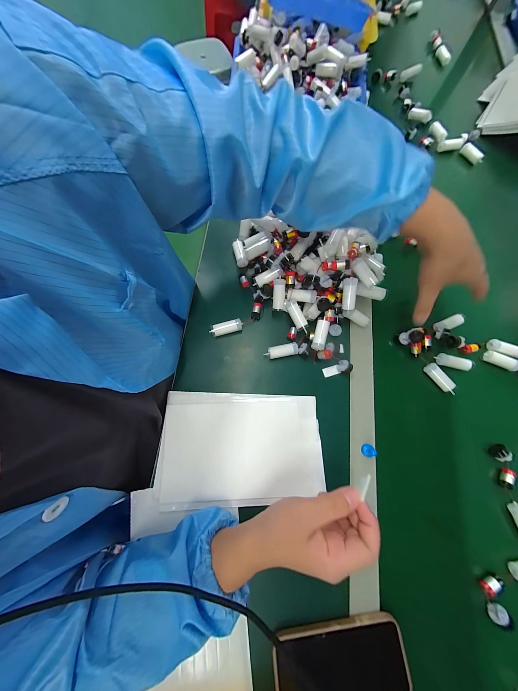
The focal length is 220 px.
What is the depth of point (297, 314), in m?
0.371
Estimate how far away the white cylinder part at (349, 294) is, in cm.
35.3
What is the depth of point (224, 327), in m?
0.379
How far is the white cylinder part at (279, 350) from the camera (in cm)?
38.0
